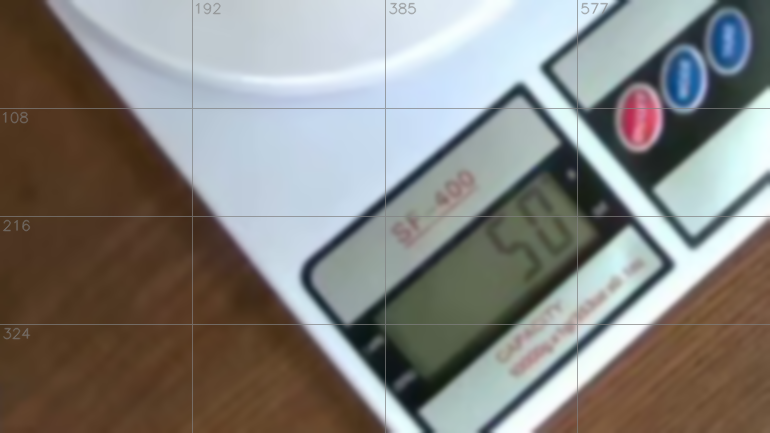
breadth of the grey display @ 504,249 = 2.2 cm
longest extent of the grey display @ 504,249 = 5.1 cm
